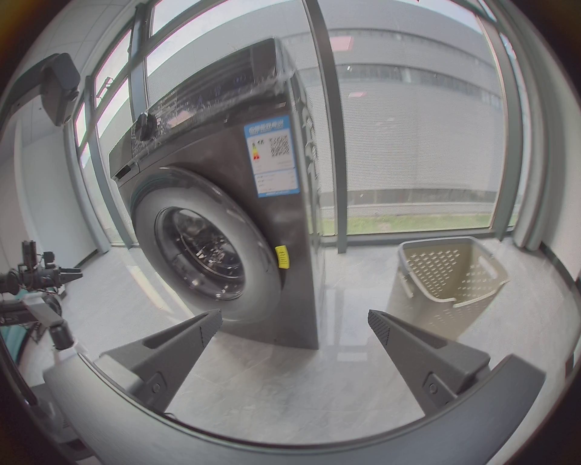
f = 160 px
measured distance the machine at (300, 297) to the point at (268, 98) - 0.37 meters.
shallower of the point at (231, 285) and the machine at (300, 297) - The machine at (300, 297).
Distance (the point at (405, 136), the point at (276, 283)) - 1.01 meters.
